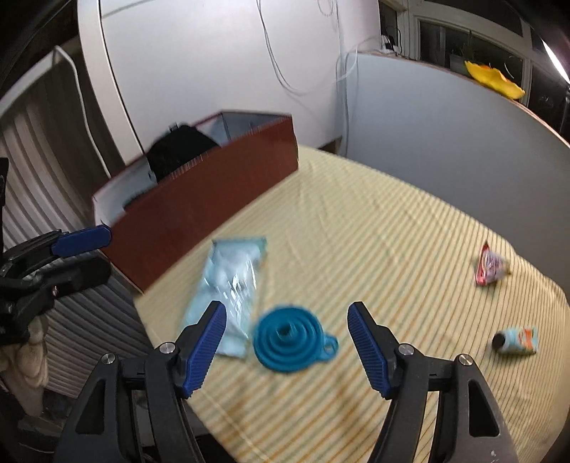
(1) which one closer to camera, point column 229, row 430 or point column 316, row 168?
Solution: point column 229, row 430
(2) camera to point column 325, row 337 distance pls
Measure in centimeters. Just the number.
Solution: 17.7
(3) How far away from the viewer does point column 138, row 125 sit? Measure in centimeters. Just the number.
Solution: 26.7
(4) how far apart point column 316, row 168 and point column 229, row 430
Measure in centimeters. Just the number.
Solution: 36.7
